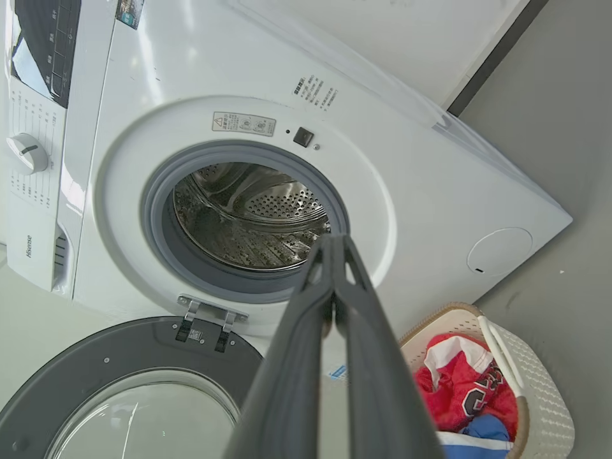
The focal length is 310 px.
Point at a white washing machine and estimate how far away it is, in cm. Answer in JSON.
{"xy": [218, 141], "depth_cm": 43.7}
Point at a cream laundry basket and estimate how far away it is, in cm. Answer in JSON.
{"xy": [544, 438], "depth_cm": 36.4}
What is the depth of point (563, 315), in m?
0.50
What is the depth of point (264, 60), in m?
0.36
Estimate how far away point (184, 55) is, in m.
0.35
